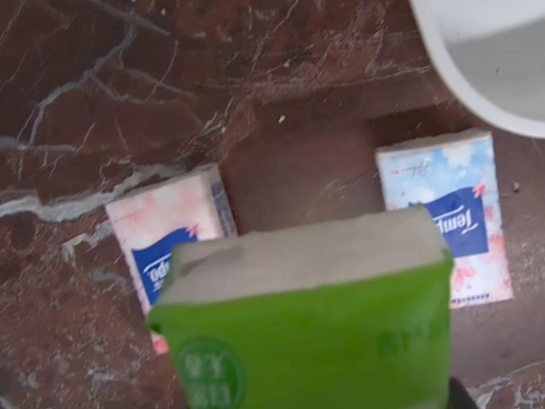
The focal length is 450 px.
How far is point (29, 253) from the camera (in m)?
0.24
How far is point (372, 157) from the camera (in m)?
0.23
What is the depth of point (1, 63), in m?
0.23
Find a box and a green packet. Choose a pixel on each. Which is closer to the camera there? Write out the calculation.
Box: at (441, 171), depth ≈ 19.9 cm
Green packet: at (300, 321), depth ≈ 6.6 cm
Comparison: 6.6 < 19.9
Closer to the camera: green packet
